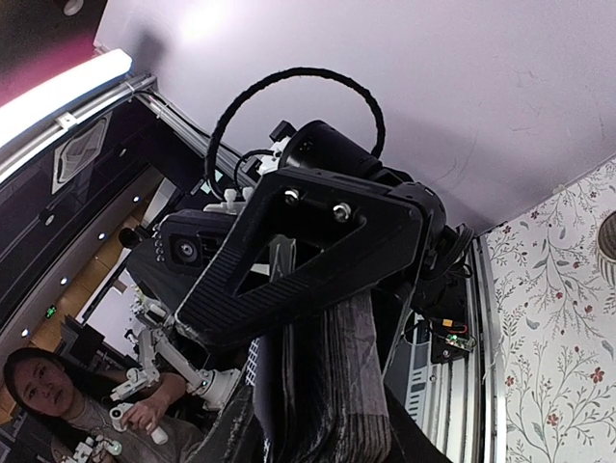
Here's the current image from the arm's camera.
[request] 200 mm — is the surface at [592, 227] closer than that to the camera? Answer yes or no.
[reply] no
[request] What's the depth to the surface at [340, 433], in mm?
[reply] 67 mm, roughly.
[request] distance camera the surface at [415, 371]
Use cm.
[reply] Depth: 51.7 cm.
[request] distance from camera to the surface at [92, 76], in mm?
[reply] Close to 466 mm.
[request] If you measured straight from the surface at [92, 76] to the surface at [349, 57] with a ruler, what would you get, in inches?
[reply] It comes to 18.6 in.
